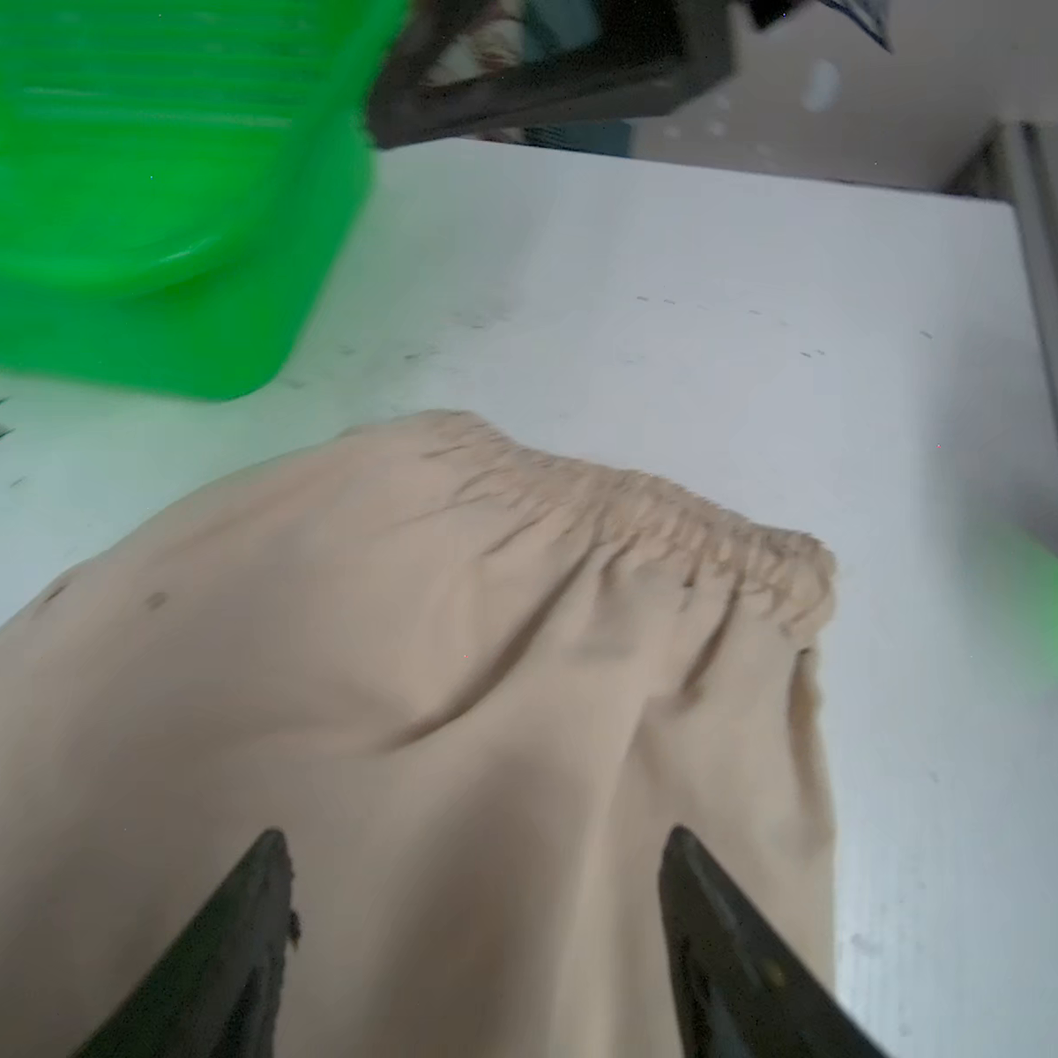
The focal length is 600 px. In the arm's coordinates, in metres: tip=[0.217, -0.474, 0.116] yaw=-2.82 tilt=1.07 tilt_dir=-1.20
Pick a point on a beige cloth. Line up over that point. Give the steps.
Beige cloth: at (449, 651)
Where the gripper would land: (490, 898)
Gap right in the picture ≈ -0.012 m
Gap up in the picture ≈ 0.065 m
Picture right, in the arm's axes = (cos(yaw), sin(yaw)) = (cos(-2.82), sin(-2.82)) = (-0.949, -0.316)
Picture up, in the arm's axes = (-sin(yaw), cos(yaw)) = (0.316, -0.949)
Move = gap right × picture right + gap up × picture up = -0.012 × (-0.949, -0.316) + 0.065 × (0.316, -0.949) = (0.032, -0.058) m
Goal = tip + move = (0.217, -0.474) + (0.032, -0.058) = (0.249, -0.532) m
Length of the move = √(0.032² + (-0.058)²) = 0.066 m
Already lined up (within 0.02 m)? 0.066 ≥ 0.02, so no
